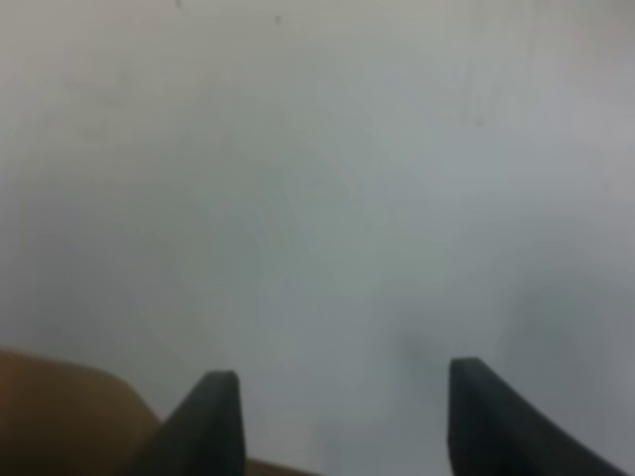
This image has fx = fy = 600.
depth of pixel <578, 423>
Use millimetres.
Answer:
Estimated at 328mm.
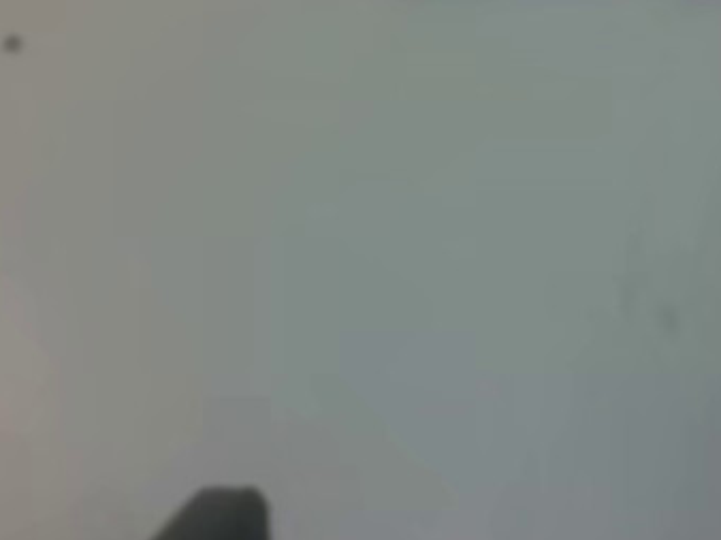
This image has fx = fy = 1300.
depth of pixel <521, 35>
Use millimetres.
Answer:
Estimated at 272mm.
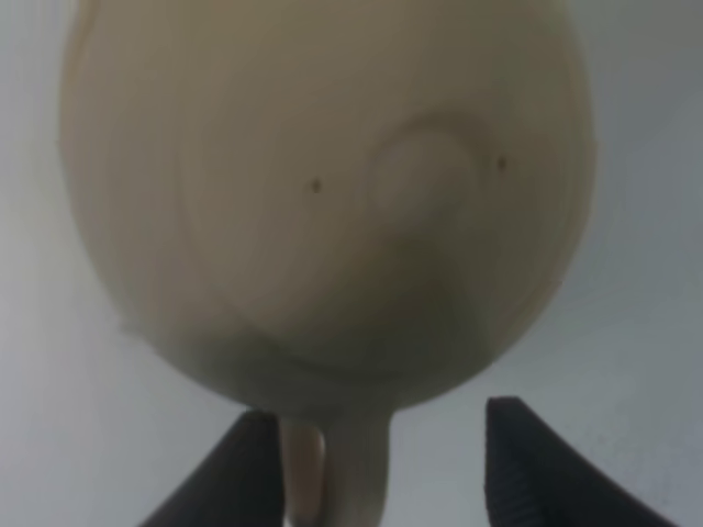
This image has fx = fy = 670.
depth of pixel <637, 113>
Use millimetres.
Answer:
Estimated at 184mm.
